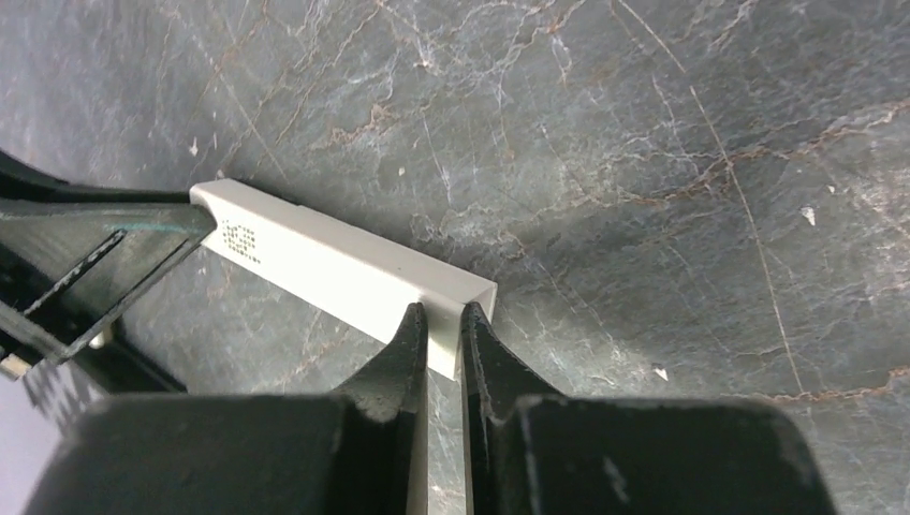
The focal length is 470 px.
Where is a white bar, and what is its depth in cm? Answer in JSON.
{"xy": [352, 273], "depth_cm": 16.4}
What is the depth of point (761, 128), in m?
0.106
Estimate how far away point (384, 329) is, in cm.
16.2
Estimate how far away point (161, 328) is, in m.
0.347
